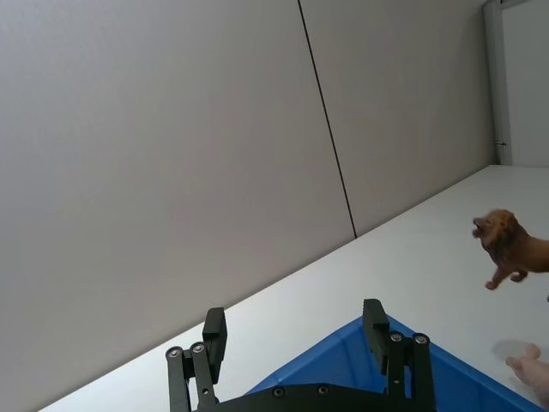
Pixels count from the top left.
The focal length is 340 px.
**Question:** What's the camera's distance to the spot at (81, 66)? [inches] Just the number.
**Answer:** 16.4

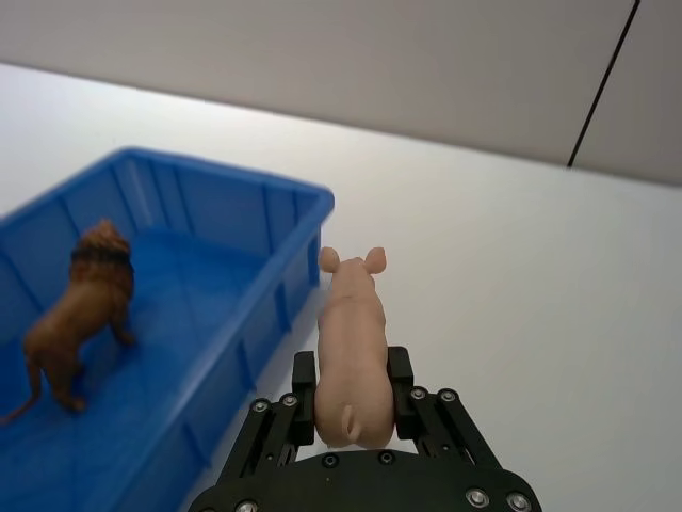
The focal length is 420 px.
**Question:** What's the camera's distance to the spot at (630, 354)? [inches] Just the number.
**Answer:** 10.8

